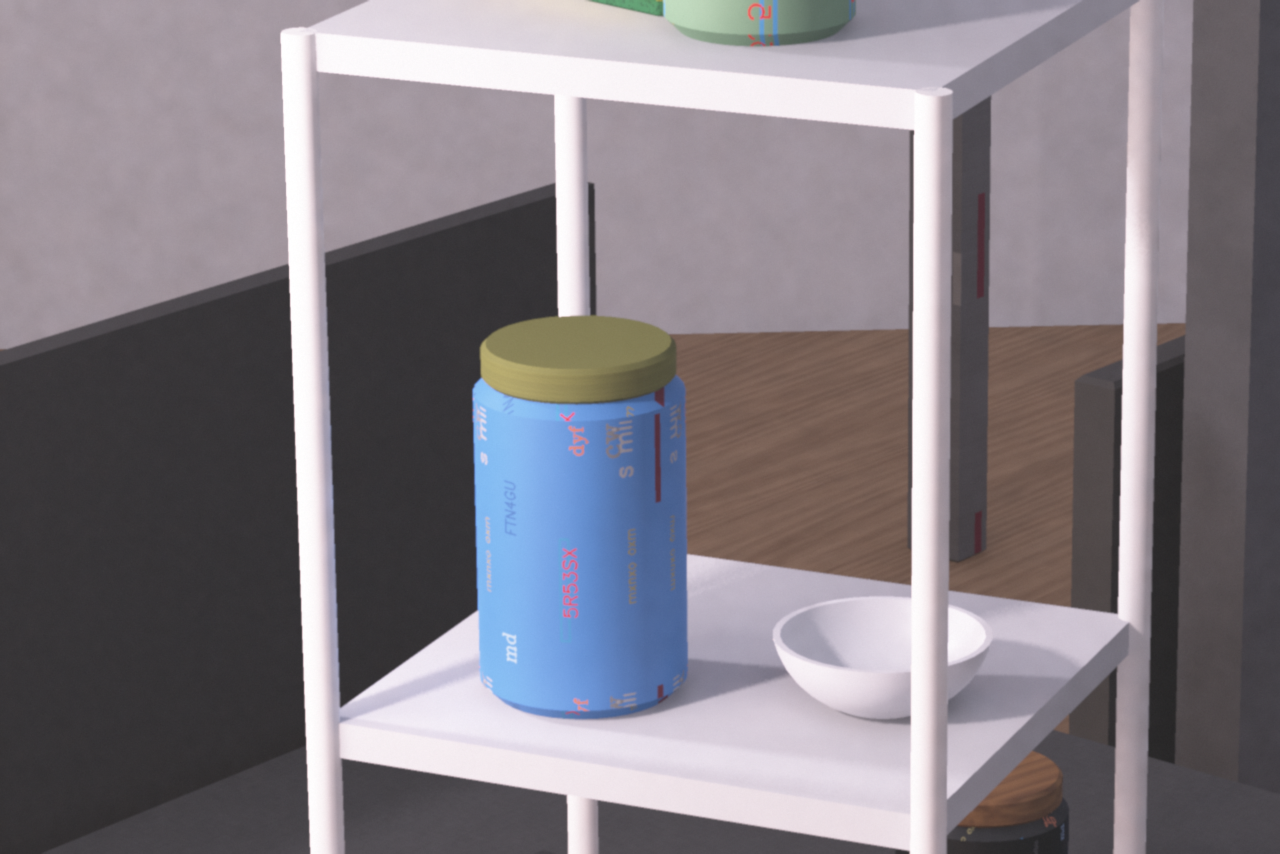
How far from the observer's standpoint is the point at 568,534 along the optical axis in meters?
1.909

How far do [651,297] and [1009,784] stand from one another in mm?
3260

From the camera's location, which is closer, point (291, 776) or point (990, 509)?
point (291, 776)

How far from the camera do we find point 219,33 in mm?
5501

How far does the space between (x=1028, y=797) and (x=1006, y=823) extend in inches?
0.67

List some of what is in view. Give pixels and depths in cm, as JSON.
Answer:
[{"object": "bowl", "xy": [871, 653], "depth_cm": 198.1}]

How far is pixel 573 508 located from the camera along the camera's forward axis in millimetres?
1905

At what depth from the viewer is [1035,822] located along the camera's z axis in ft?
7.780

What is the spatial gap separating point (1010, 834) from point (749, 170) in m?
3.251

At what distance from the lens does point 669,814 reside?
263.6 cm

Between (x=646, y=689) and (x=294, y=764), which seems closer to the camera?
(x=646, y=689)

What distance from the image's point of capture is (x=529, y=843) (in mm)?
2599

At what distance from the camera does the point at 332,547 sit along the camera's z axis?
1.916 meters

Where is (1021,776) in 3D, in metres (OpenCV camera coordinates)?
(0.192, 0.176, 2.389)

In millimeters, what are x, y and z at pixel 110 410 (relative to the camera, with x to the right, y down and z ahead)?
(-292, -9, 2625)

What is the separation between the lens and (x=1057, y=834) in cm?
238.0

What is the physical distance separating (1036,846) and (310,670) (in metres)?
0.562

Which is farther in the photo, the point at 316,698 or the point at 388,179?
the point at 388,179
